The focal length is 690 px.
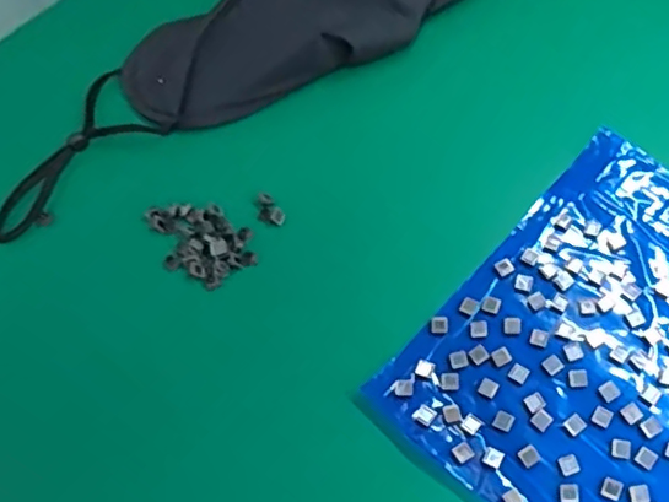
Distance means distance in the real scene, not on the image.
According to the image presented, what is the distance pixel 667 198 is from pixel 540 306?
71 millimetres

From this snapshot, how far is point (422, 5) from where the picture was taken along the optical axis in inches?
12.72

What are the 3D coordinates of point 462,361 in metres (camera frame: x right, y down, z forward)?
(0.048, 0.042, 0.252)

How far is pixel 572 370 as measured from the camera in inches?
9.43

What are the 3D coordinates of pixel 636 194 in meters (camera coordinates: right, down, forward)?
(0.124, -0.023, 0.265)

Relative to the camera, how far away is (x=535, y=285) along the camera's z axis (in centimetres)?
25.9

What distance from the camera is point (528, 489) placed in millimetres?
226

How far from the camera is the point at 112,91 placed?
1.178ft

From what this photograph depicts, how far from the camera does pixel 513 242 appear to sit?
0.887ft

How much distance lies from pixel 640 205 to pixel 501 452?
4.55 inches

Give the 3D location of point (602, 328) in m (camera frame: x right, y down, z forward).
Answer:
(0.101, 0.030, 0.245)

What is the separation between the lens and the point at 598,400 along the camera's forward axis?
233 millimetres

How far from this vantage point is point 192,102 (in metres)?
0.328

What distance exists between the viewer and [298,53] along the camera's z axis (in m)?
0.318

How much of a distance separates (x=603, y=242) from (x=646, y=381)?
2.31 inches

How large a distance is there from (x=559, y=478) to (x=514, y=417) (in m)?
0.026

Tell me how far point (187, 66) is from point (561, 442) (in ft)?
0.751
